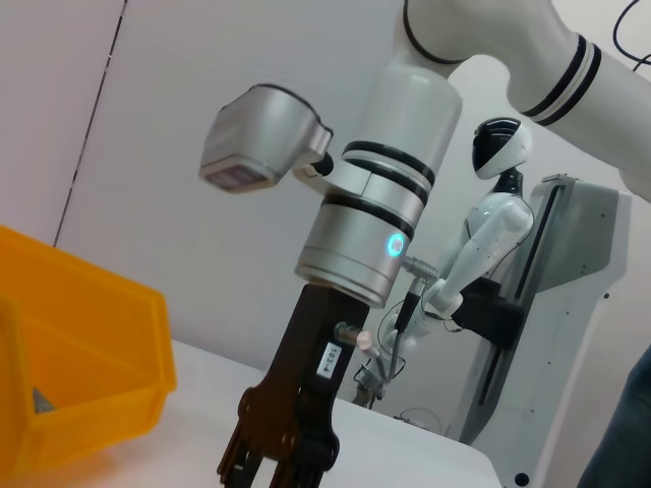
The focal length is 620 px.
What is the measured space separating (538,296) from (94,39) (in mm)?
1559

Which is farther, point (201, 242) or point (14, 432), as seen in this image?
point (201, 242)

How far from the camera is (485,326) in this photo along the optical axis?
1952 mm

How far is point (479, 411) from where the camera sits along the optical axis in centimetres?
199.4

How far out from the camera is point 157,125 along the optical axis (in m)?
0.808

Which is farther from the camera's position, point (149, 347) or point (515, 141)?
point (515, 141)

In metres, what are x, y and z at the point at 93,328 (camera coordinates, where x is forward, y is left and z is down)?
(0.488, 0.176, 0.064)

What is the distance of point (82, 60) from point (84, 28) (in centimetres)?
3.7

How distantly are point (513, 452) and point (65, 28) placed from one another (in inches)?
68.64

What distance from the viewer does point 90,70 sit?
0.775 m

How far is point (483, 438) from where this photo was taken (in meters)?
1.945

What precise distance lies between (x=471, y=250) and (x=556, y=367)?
1.455 ft

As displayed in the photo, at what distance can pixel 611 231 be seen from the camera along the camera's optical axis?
187.2cm

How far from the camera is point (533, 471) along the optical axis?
1897 millimetres

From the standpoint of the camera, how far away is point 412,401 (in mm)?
2285

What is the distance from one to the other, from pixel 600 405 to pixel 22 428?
265.6 cm

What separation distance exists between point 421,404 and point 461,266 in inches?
26.86

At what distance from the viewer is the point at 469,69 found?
237.0 cm

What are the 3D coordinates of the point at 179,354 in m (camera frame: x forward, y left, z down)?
(0.745, 0.167, 0.129)

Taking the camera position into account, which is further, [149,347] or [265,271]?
[265,271]

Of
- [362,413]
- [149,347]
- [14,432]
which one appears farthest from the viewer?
[362,413]

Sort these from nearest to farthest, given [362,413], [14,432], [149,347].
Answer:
[14,432]
[149,347]
[362,413]

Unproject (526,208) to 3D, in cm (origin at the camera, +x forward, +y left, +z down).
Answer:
(186.6, -62.2, -11.4)
